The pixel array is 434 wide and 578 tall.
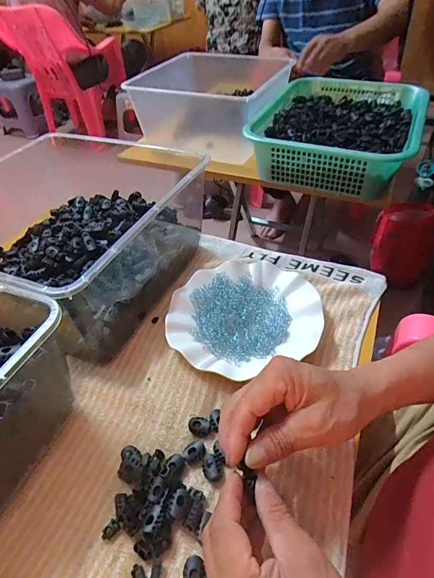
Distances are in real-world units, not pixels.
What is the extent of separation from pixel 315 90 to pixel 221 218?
73.7 cm

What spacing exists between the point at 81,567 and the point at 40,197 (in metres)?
1.53

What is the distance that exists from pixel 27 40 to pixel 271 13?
3.689ft

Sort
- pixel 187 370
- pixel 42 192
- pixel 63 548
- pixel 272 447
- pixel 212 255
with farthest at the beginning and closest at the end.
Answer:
pixel 42 192, pixel 212 255, pixel 187 370, pixel 63 548, pixel 272 447

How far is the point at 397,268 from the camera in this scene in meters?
1.18

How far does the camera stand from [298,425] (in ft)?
0.90

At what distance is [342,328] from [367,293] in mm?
76

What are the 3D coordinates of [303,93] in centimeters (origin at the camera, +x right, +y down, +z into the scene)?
(19.8, -44.6, 84.0)

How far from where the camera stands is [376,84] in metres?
0.83

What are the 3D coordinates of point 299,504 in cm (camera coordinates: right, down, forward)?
(6.9, 18.0, 30.7)

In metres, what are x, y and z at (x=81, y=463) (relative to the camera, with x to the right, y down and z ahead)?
(-0.129, 0.167, 0.351)

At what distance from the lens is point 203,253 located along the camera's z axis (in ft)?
1.85

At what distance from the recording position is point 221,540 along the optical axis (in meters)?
0.23

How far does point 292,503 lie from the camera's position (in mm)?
308

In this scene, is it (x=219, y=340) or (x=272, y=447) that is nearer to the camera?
(x=272, y=447)

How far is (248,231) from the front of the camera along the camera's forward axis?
4.650 feet

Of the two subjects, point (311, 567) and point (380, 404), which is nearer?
point (311, 567)

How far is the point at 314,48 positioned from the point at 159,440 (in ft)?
3.62

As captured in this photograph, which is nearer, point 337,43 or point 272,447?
point 272,447

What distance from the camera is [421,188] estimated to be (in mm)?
1296

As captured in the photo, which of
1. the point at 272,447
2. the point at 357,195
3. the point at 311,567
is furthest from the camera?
the point at 357,195

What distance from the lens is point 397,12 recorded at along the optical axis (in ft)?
3.47

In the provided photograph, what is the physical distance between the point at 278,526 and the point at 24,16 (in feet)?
6.81
